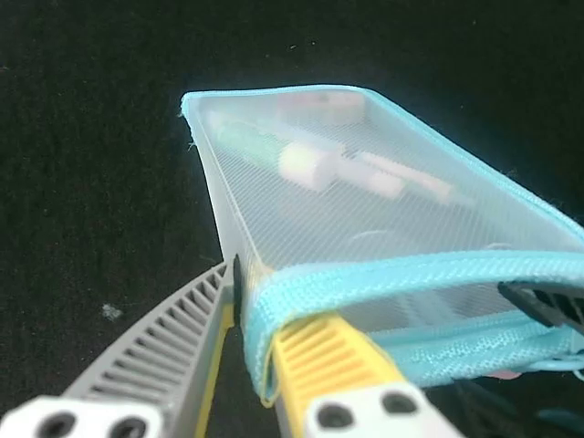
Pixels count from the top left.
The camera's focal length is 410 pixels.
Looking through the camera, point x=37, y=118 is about 30.9 cm away.
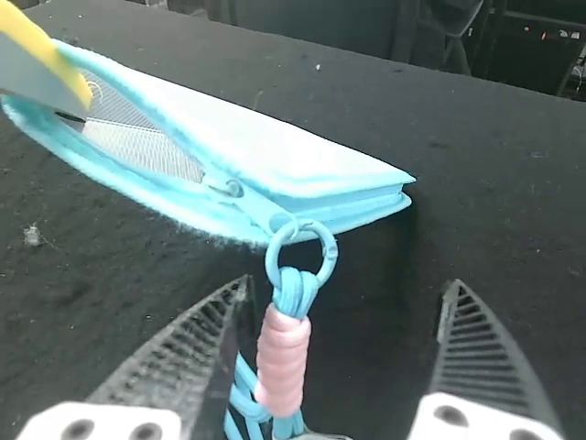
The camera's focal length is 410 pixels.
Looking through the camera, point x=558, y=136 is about 33.2 cm away.
